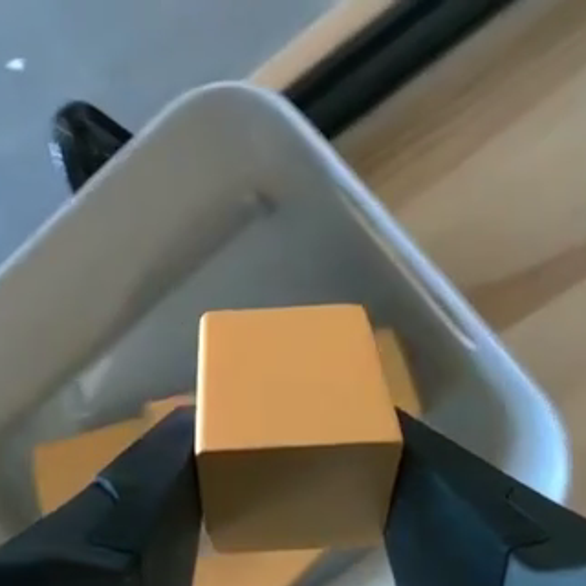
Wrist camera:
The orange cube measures 3.0 centimeters across.
